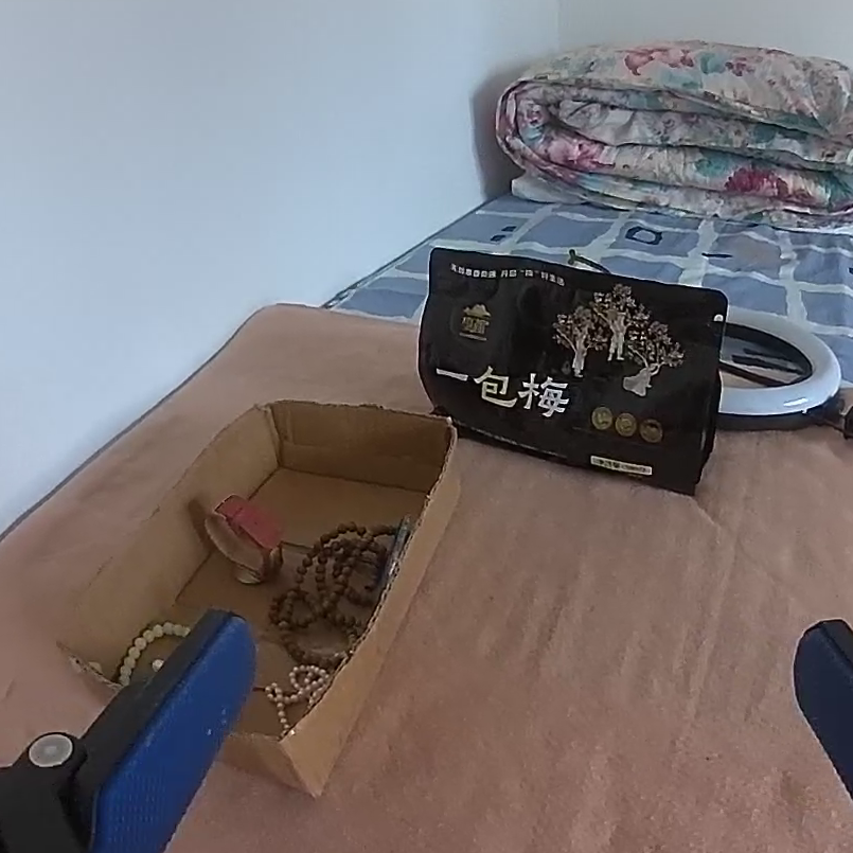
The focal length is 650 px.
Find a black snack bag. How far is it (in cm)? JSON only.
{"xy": [593, 370], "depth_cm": 47.5}
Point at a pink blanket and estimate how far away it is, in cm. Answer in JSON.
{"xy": [581, 834], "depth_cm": 26.3}
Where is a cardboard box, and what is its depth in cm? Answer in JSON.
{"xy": [316, 465], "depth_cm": 49.3}
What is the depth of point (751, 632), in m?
0.36
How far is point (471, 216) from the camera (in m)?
1.16
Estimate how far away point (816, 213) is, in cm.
106.1
